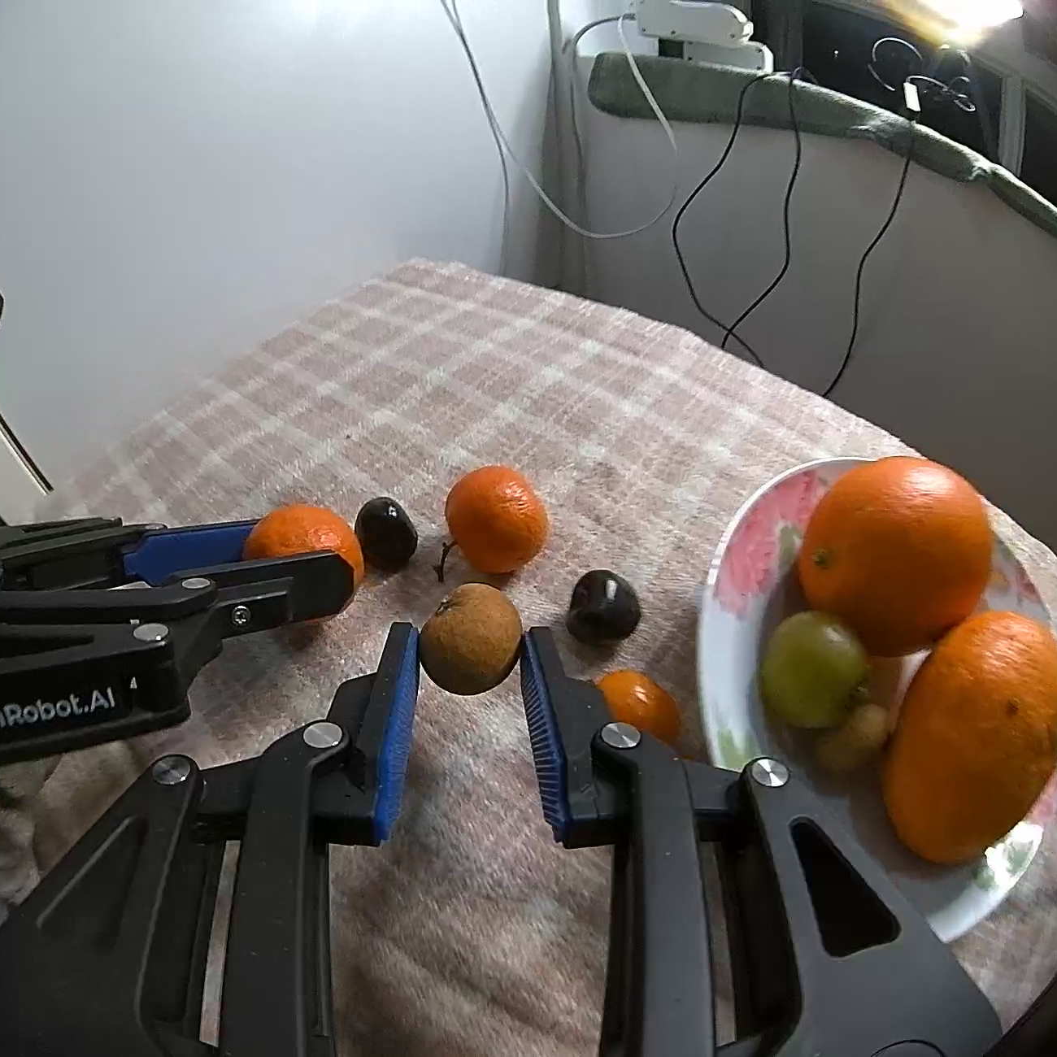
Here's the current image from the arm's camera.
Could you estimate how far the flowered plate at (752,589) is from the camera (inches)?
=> 5.4 in
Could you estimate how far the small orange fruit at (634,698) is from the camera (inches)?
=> 4.9 in
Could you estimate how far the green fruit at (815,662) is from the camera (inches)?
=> 4.1 in
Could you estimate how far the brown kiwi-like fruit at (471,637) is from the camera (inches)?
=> 4.4 in
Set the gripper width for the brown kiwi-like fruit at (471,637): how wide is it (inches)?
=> 1.0 in
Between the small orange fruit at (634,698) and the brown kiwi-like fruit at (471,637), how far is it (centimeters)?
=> 5.2 cm
